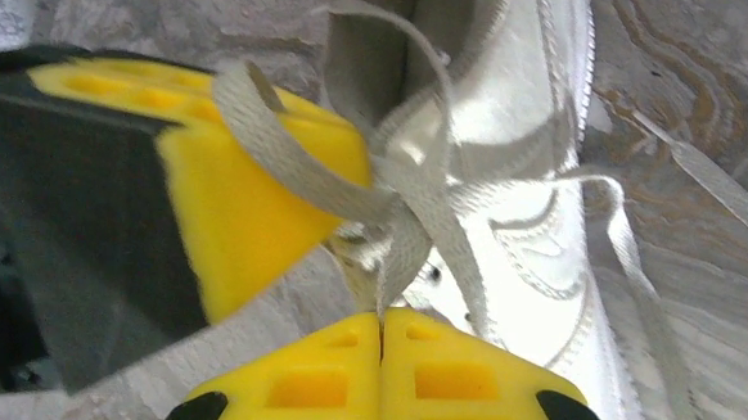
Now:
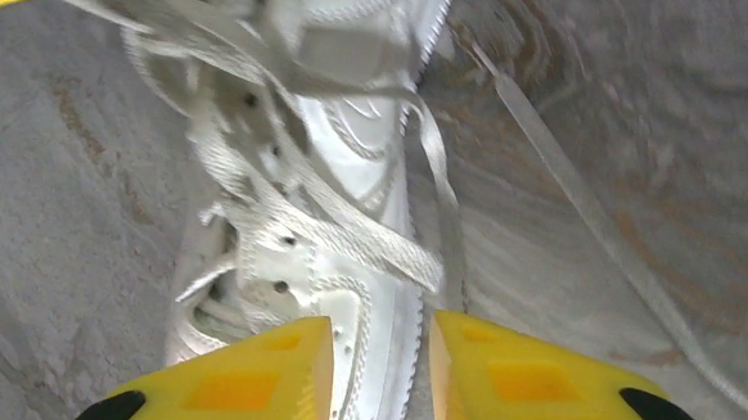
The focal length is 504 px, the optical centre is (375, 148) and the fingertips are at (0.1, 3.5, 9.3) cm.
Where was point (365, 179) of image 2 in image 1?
[566, 320]
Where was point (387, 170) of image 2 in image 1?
[585, 299]
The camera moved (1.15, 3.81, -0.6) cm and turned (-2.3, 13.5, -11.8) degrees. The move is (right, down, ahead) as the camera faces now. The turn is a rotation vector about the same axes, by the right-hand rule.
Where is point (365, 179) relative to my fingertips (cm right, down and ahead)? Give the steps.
In image 1: (566, 320)
Lens distortion: small
With the camera's turn undone = (566, 320) rotated by (2.3, -13.5, 11.8) degrees = (404, 311)
Disparity in y = 311 − 179 = 132 px
Pixels from centre = 311 − 148 = 163 px
Depth = (focal length × move down − pixels from centre × move ahead) ÷ disparity = (504 × 3.81 − 163 × (-0.6)) ÷ 132 = (1920.24 − (-97.8)) ÷ 132 = 2018.04 ÷ 132 = 15.3 cm
Right of the camera = (x − centre x) × depth ÷ focal length = (365 − 375) × 15.3 ÷ 504 = -0.3 cm
Down from the camera = (y − centre y) × depth ÷ focal length = (179 − 148) × 15.3 ÷ 504 = 0.9 cm
Offset = (right, down, depth) − fingertips = (-0.3, 0.9, 15.3) − (0.1, 3.5, 9.3) = (-0.4, -2.6, 6.0) cm
Would closing now pinch that exact spot? no
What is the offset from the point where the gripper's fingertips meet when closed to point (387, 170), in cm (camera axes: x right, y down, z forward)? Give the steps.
In image 1: (585, 299)
Lens distortion: small
With the camera's turn undone = (585, 299) rotated by (2.3, -13.5, 11.8) degrees = (425, 294)
Disparity in y = 294 − 170 = 124 px
Pixels from centre = 294 − 148 = 146 px
Depth = (focal length × move down − pixels from centre × move ahead) ÷ disparity = (504 × 3.81 − 146 × (-0.6)) ÷ 124 = (1920.24 − (-87.6)) ÷ 124 = 2007.84 ÷ 124 = 16.2 cm
Right of the camera = (x − centre x) × depth ÷ focal length = (387 − 375) × 16.2 ÷ 504 = 0.4 cm
Down from the camera = (y − centre y) × depth ÷ focal length = (170 − 148) × 16.2 ÷ 504 = 0.7 cm
Offset = (right, down, depth) − fingertips = (0.4, 0.7, 16.2) − (0.1, 3.5, 9.3) = (0.3, -2.8, 6.9) cm
Would closing now pinch that exact spot? no
